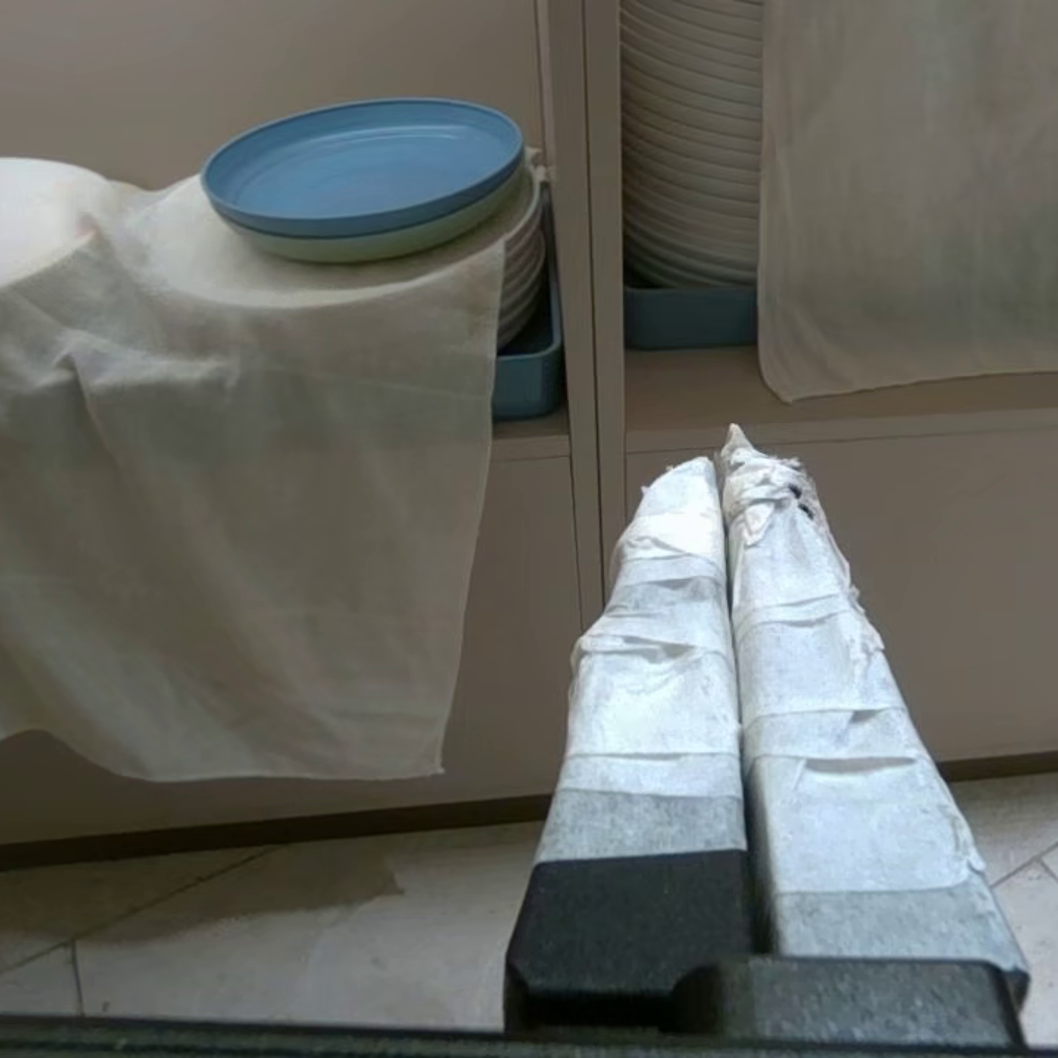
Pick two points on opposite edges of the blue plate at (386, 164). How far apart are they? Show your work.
True span ≈ 18.8 cm
Opposite edges: (207, 194), (522, 142)
Span in pixels = √((522 − 207)² + (194 − 142)²) = 319 px
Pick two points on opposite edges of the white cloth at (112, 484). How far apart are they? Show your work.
True span ≈ 36.5 cm
Opposite edges: (112, 184), (112, 769)
Span in pixels = 769 − 184 = 585 px
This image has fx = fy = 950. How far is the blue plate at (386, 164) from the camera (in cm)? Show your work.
Depth = focal length × true span ÷ span in pixels = 950 × 18.8 ÷ 319 = 56.0 cm
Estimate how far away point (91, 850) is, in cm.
76.5
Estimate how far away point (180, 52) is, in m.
0.692
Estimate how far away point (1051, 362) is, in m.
0.581
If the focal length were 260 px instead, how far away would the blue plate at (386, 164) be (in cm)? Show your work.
Depth = focal length × true span ÷ span in pixels = 260 × 18.8 ÷ 319 = 15.3 cm
